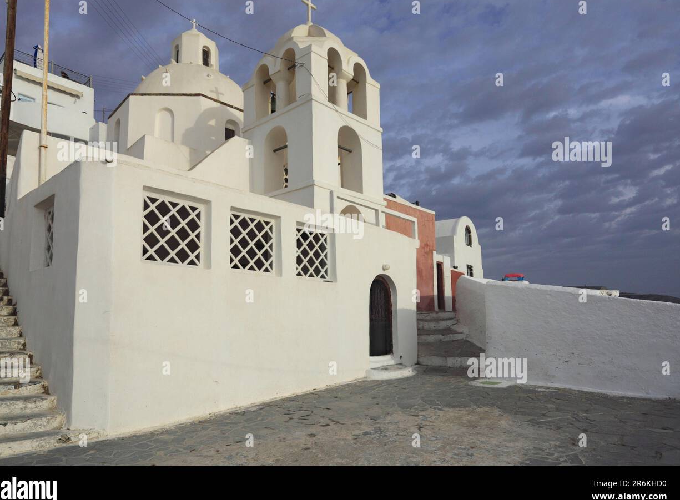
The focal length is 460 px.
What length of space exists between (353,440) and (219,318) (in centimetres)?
253

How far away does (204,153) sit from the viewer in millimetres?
14311

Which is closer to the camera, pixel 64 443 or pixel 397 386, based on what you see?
pixel 64 443

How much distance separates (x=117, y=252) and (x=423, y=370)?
6797mm

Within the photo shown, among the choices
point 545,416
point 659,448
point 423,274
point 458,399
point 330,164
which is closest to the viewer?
point 659,448

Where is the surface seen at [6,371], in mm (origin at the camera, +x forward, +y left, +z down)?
(5588, 4066, 1481)

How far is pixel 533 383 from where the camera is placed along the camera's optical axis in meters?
7.99

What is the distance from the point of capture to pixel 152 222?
5854 mm

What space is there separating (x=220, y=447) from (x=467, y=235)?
2094cm

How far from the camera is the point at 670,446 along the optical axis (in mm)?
4489

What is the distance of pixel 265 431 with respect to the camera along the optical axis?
205 inches

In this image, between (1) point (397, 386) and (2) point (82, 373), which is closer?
(2) point (82, 373)

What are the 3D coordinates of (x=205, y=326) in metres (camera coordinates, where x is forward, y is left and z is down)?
(6.08, 1.78, 1.00)

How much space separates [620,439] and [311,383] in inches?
177

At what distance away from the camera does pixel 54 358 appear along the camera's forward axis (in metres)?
5.34

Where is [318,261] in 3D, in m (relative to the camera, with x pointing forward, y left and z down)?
(8.29, 0.39, 0.20)

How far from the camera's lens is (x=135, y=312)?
536cm

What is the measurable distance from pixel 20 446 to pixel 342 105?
34.3ft

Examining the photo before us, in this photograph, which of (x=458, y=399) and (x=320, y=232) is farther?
(x=320, y=232)

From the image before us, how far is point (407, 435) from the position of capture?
4959 mm

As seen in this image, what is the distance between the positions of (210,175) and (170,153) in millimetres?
2415

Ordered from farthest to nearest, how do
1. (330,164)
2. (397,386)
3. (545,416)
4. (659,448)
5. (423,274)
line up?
1. (423,274)
2. (330,164)
3. (397,386)
4. (545,416)
5. (659,448)
